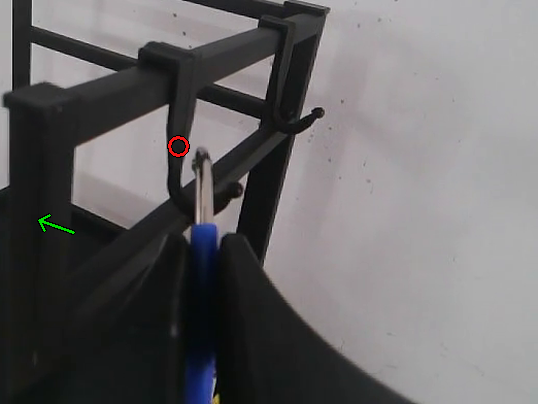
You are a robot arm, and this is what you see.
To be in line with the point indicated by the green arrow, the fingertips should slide 0.035 meters left.
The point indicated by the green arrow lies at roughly 0.108 meters from the camera.
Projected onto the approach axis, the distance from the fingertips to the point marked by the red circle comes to 0.039 meters.
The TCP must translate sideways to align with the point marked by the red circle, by 0.007 meters left.
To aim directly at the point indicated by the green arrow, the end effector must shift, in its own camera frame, up.
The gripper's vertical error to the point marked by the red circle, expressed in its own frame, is 0.016 meters up.
